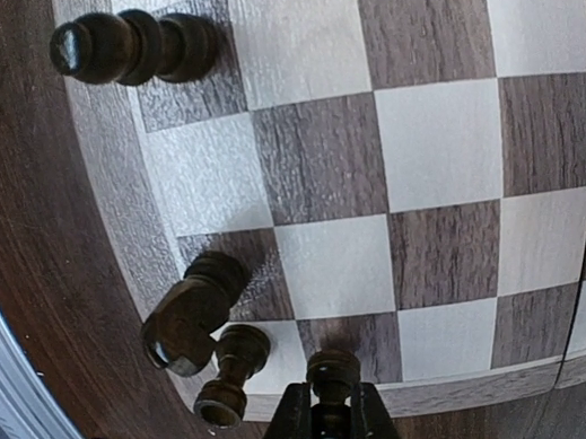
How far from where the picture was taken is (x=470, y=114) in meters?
0.080

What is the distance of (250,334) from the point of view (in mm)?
113

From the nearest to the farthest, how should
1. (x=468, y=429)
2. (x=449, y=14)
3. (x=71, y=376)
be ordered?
(x=449, y=14)
(x=468, y=429)
(x=71, y=376)

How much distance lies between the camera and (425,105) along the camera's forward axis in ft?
0.268

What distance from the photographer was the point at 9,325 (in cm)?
18.4

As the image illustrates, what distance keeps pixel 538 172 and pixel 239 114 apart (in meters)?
0.076

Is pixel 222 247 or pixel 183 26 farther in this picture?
pixel 222 247

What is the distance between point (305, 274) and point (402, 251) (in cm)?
2.7

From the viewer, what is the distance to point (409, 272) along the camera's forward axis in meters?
0.099

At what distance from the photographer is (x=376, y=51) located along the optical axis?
79mm

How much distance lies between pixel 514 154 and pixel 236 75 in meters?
0.070

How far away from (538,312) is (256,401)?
101 mm

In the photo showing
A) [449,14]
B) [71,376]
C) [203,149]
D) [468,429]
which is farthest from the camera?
[71,376]

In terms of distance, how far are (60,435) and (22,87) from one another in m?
0.255

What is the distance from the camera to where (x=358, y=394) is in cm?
8.5

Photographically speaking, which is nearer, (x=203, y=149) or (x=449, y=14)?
(x=449, y=14)

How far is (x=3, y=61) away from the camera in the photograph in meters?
0.119

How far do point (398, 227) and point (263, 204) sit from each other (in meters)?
0.035

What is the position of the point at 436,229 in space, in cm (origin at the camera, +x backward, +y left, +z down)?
(-9.3, -3.6, 0.3)

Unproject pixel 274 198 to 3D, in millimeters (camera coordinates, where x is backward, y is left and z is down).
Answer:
(-97, 5, -5)

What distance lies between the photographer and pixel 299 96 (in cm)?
8.6

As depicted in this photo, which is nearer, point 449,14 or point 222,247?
point 449,14

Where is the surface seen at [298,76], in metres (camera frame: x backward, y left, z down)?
(-0.084, -0.001, -0.033)
